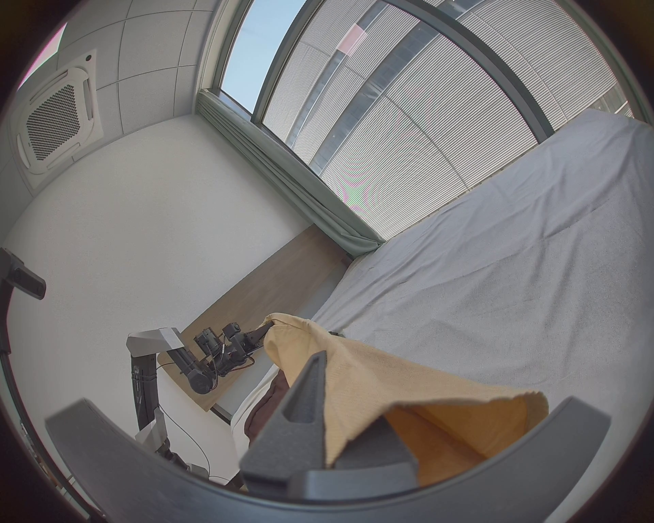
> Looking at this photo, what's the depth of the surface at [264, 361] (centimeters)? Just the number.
89.7
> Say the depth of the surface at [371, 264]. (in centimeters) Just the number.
108.3
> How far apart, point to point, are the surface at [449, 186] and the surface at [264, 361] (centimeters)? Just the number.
152.0
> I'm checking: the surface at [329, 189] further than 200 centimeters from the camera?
no
